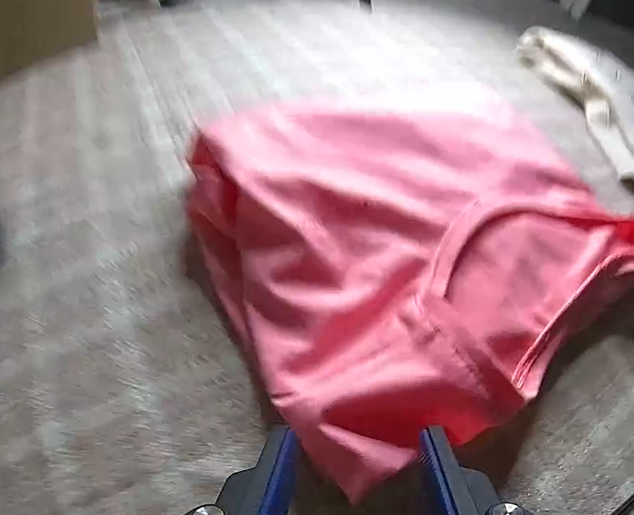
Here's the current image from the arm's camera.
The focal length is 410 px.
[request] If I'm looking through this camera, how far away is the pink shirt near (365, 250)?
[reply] About 0.180 meters.
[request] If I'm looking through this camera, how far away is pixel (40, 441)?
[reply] About 0.136 meters.
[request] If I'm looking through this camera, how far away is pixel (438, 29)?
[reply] About 0.445 meters.
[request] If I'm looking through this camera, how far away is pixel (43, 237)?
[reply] About 0.197 meters.
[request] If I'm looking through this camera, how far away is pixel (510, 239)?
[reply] About 0.191 meters.
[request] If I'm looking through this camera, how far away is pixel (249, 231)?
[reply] About 0.185 meters.
